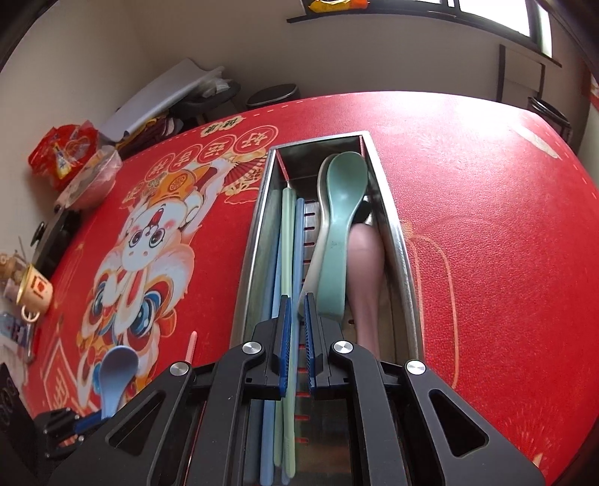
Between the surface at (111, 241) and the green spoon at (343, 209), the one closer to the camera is the green spoon at (343, 209).
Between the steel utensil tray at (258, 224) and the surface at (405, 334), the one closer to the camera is the surface at (405, 334).
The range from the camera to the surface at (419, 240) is 160mm.
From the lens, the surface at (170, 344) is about 165mm away.
